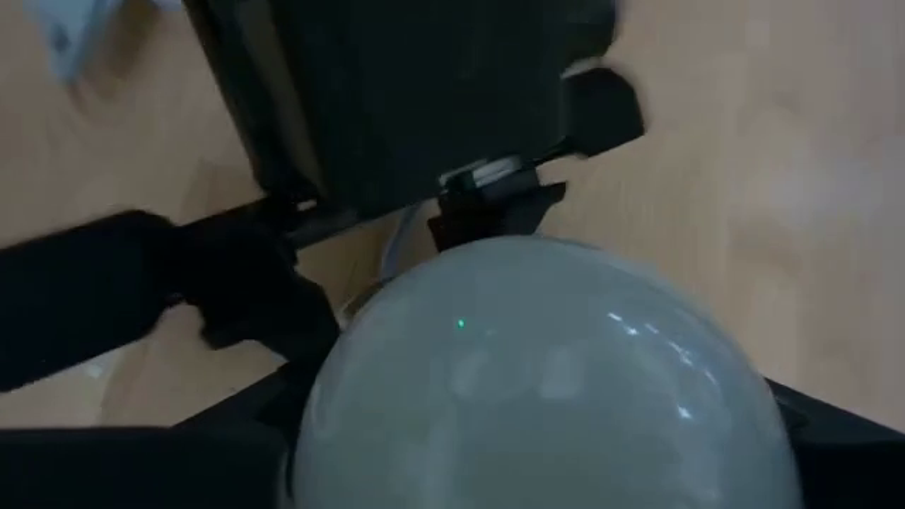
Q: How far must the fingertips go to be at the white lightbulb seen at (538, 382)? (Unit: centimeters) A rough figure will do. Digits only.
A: 5
